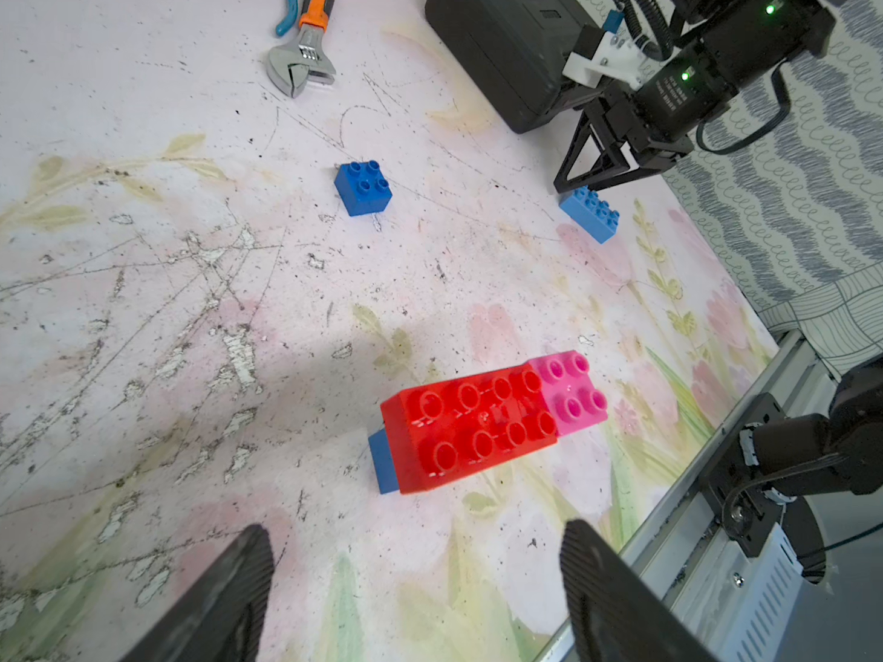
**An arm moving in from the image's left side grabs the first object it reaches horizontally. Which is it, the loose blue square lego brick near (363, 187) or the pink brick near (569, 390)?**
The loose blue square lego brick.

**If a gripper meant to grasp the leftmost of the pink brick near (569, 390) or the loose blue square lego brick near (363, 187) in the image slipped onto the other one, which did it end up grasping?**
The pink brick.

**Counting pixel rows from the top of the image, which of the loose blue square lego brick near (363, 187) or the pink brick near (569, 390) has the higher row index?**
The pink brick.

**If pixels are streamed from the bottom row upward, does the pink brick near (569, 390) arrive after the loose blue square lego brick near (363, 187)?**
No.

